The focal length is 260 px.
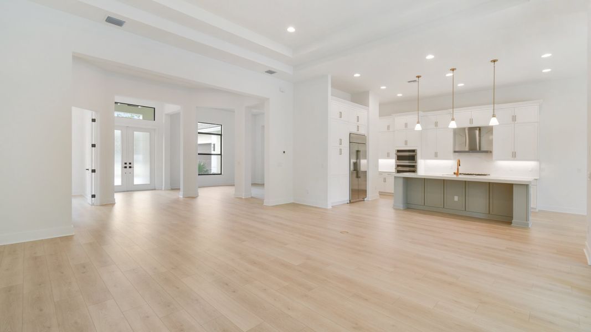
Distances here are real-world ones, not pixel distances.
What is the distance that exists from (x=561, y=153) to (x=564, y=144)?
8.7 inches

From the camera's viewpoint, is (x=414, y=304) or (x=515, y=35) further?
(x=515, y=35)

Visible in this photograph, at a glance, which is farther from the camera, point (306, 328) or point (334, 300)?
point (334, 300)

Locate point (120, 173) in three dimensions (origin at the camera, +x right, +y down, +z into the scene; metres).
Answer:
(-6.33, 0.27, 9.47)

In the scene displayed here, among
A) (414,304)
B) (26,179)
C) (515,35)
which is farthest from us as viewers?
(515,35)

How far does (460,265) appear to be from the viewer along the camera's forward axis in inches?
118

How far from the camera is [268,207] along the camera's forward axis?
668cm

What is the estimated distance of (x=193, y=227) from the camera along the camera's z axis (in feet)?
15.1

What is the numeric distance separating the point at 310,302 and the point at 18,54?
487 centimetres

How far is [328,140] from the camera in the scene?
6.70 metres

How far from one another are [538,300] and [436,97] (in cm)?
763

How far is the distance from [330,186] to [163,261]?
4.59 meters

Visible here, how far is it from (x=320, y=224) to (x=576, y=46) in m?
5.69

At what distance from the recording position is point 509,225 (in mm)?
4941

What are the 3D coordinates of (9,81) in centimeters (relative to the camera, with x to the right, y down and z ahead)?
(-380, -113, 348)

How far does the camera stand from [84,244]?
11.7ft

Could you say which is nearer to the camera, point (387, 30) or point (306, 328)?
point (306, 328)

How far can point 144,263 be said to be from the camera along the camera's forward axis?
2979mm

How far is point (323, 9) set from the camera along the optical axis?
432cm

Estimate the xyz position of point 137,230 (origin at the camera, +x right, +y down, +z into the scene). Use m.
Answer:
(-2.63, 1.07, 4.36)

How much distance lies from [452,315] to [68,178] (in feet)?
16.8

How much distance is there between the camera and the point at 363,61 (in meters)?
5.63

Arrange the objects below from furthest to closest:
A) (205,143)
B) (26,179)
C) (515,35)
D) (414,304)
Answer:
1. (205,143)
2. (515,35)
3. (26,179)
4. (414,304)
